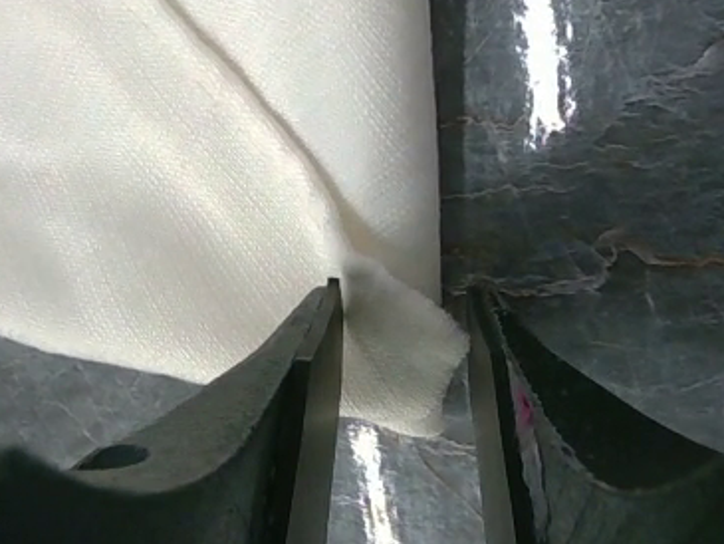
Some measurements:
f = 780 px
the spot at pixel (x=552, y=145) or the spot at pixel (x=405, y=408) farther away = spot at pixel (x=405, y=408)
the spot at pixel (x=554, y=90) depth estimate (inches) = 5.0
the spot at pixel (x=393, y=132) depth (inches) = 5.3
